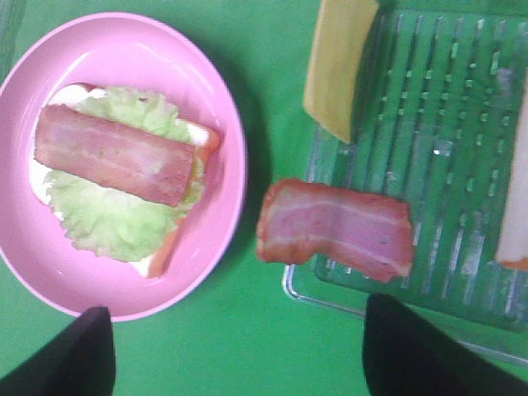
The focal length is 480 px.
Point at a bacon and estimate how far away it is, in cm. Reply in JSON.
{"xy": [361, 230], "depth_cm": 28.3}
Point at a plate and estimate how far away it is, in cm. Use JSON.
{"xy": [101, 49], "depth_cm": 35.0}
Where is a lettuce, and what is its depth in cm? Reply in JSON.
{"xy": [110, 223], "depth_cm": 32.6}
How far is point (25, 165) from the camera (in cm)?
37.2
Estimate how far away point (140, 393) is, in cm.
34.2
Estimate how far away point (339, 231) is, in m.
0.29
